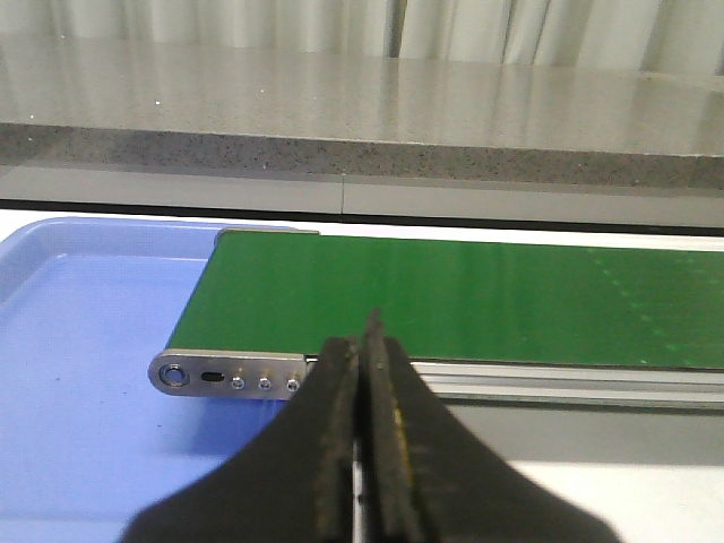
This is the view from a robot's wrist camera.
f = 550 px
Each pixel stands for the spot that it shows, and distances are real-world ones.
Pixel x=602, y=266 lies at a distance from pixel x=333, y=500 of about 0.395m.
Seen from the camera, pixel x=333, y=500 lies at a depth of 0.062m.
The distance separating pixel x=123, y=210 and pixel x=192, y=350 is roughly 0.376m.
